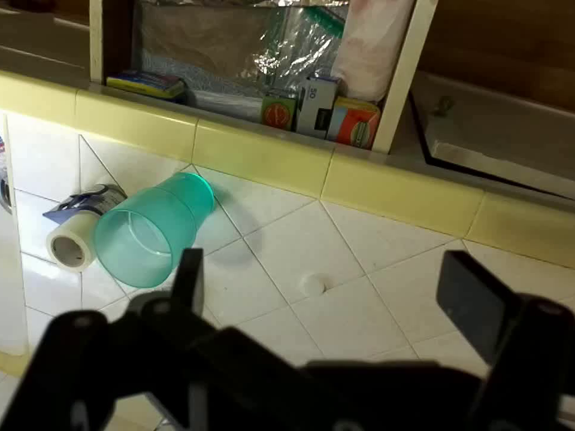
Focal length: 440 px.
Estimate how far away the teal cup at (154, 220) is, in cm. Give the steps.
True span ≈ 15.0 cm
Opposite edges: (112, 275), (192, 173)
Span in the image = sqrt((192 - 112)^2 + (275 - 173)^2) = 130 px
Depth = focal length * true span / span in the image = 440 * 15.0 / 130 = 50.8 cm
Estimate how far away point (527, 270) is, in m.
0.456
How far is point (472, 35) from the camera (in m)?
1.144
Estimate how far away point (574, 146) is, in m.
0.604
